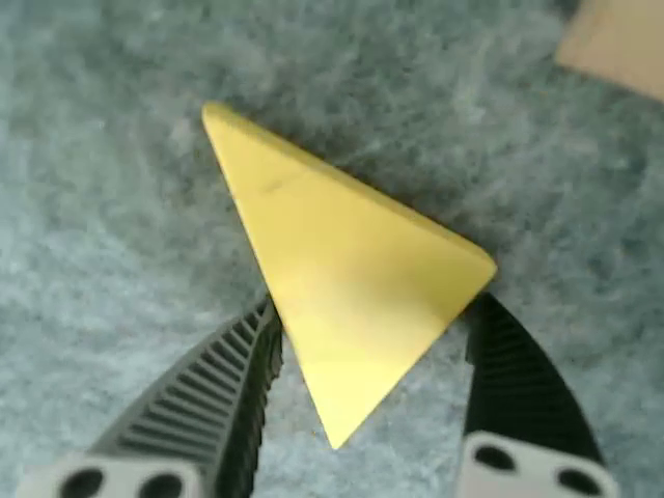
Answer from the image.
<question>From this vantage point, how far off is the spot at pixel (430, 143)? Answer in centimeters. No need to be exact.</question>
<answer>10 centimeters.</answer>
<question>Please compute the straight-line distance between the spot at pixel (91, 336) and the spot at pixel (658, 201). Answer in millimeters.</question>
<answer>141 millimeters.</answer>
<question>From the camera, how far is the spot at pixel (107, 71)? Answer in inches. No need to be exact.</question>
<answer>3 inches.</answer>
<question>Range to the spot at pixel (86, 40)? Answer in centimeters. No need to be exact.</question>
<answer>9 centimeters.</answer>
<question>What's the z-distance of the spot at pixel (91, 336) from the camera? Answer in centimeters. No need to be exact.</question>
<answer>12 centimeters.</answer>
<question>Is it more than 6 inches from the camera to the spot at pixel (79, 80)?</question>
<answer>No.</answer>
